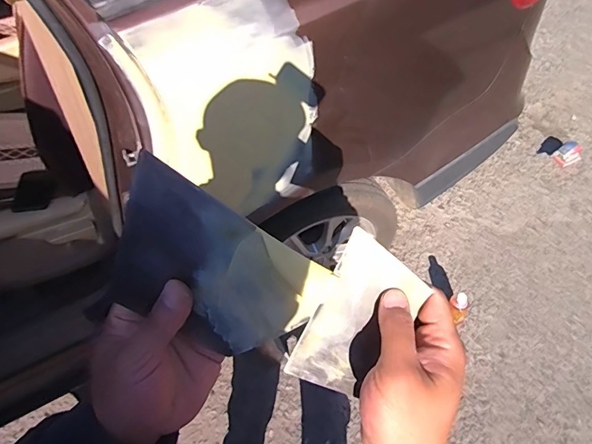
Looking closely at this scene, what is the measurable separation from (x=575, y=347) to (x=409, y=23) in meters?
1.235

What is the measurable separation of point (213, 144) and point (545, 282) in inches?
53.72

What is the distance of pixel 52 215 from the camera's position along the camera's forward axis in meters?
1.124

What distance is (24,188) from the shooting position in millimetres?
1205

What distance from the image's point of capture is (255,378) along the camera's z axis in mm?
1491

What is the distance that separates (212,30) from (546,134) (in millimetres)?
1841

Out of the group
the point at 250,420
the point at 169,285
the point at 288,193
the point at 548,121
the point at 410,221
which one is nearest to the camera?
the point at 169,285

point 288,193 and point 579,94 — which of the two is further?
point 579,94

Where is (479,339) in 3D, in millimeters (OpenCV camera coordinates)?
(665, 424, 1453)

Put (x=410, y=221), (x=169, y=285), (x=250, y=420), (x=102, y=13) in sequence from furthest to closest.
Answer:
(x=410, y=221) → (x=250, y=420) → (x=102, y=13) → (x=169, y=285)

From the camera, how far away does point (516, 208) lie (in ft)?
5.699

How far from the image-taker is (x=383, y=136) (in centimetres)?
101.8

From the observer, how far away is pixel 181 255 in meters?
0.270

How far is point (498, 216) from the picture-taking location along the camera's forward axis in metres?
1.719

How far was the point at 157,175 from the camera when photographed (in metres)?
0.233

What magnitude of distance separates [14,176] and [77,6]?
74.2 centimetres

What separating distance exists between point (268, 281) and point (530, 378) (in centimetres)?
140.8

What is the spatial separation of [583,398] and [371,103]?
1184 mm

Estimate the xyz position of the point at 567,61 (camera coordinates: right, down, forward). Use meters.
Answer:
(1.543, -0.916, 2.248)

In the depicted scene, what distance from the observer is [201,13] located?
708 millimetres

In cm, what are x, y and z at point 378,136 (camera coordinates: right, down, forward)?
(20.3, -21.2, 101.0)

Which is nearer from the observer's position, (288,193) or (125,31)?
(125,31)

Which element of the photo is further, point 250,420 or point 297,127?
point 250,420
